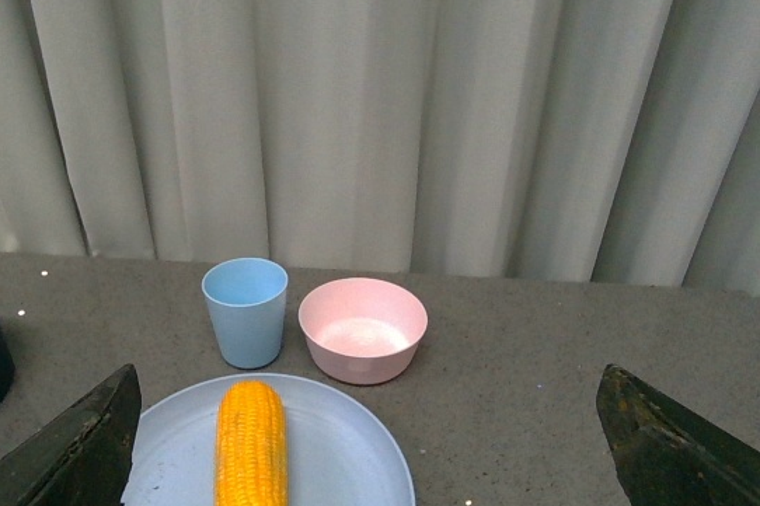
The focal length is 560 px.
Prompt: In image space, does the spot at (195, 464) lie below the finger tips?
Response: Yes

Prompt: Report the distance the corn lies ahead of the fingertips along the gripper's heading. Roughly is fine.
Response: 17 centimetres

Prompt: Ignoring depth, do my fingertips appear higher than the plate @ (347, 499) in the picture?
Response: Yes

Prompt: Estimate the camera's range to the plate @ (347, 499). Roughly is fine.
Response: 40 centimetres

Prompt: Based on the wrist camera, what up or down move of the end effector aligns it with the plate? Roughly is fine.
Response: Down 28 centimetres

